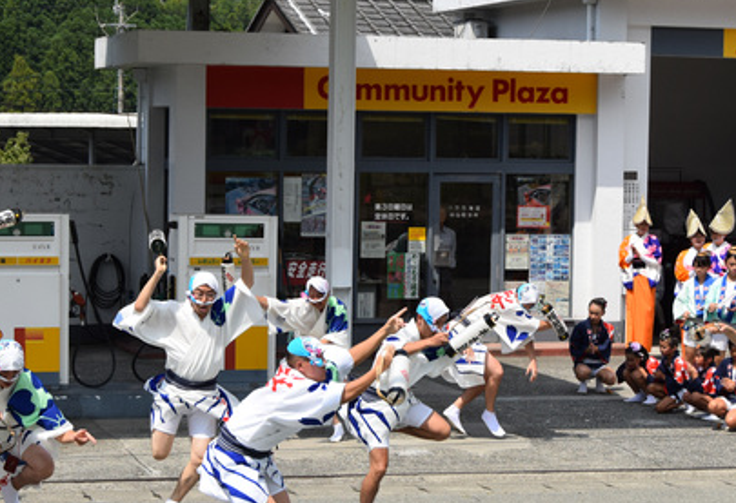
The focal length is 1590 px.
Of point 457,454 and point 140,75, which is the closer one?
point 457,454

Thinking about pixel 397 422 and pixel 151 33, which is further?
pixel 151 33

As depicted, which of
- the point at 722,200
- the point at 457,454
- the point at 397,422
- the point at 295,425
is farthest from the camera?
the point at 722,200

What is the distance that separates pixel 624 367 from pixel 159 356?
17.6 feet

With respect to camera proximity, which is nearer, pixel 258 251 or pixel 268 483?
pixel 268 483

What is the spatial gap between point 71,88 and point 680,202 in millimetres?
35996

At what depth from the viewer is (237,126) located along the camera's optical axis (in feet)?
65.8

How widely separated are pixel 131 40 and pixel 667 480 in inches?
381

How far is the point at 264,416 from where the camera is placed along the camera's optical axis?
29.3 feet

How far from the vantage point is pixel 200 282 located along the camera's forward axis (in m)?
11.6

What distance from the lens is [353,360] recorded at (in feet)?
32.0

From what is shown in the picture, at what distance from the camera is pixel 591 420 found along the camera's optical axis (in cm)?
1597

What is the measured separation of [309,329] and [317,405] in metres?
4.48

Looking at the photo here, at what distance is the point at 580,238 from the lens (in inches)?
830

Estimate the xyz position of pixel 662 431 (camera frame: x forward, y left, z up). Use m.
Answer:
(15.46, -2.89, -1.77)

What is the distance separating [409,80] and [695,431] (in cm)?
676

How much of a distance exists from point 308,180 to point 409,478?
25.1 feet

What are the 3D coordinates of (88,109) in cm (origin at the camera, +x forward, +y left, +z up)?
(6104, 1067, 541)

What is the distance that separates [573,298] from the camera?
69.4ft

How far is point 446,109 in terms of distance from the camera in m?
20.5

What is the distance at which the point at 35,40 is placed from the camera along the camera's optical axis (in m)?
61.0

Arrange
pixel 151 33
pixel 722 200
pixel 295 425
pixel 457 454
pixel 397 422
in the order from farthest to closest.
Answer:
pixel 722 200
pixel 151 33
pixel 457 454
pixel 397 422
pixel 295 425

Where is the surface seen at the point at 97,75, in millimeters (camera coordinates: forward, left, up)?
(61760, 10445, 6805)
